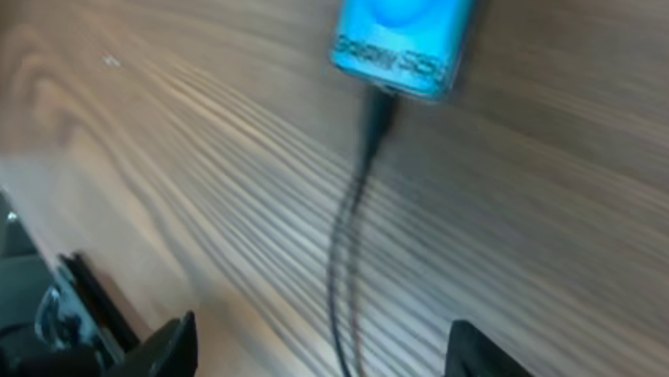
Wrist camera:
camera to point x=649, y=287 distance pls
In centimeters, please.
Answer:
Approximately 17.6 cm.
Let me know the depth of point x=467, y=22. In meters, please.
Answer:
Approximately 0.214 m.
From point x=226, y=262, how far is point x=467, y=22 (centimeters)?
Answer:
Approximately 21.3 cm.
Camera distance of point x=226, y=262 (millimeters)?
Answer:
Approximately 339 mm.
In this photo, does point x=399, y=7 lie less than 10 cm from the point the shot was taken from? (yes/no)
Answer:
No.
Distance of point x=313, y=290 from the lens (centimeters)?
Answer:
Approximately 28.4 cm.
